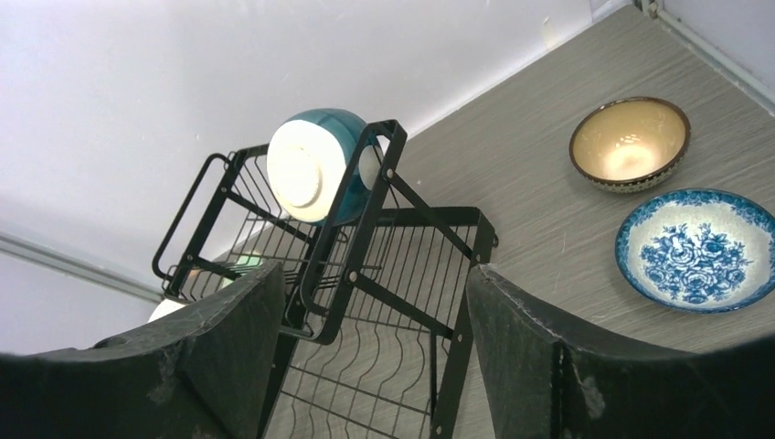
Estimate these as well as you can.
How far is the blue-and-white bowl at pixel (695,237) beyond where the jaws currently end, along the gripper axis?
0.150 m

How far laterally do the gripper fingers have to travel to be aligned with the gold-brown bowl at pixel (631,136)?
Right 0.287 m

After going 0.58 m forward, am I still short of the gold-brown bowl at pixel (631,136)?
No

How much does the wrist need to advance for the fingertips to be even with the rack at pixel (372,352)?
0.134 m

